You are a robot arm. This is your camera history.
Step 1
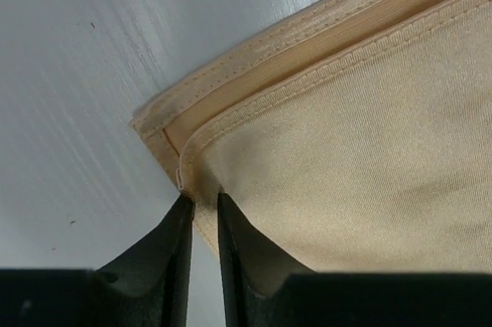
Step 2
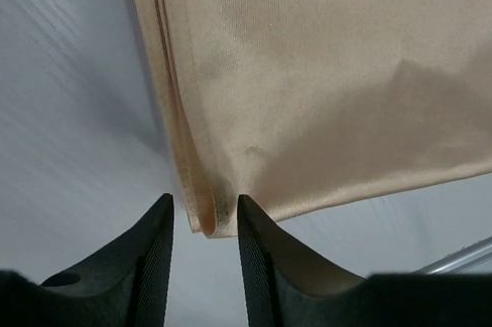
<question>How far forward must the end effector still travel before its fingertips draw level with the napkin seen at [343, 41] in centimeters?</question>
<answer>4.1 cm.</answer>
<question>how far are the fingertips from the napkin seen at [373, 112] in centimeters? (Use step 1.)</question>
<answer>6.7 cm.</answer>
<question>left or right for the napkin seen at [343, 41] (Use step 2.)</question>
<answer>Right.</answer>
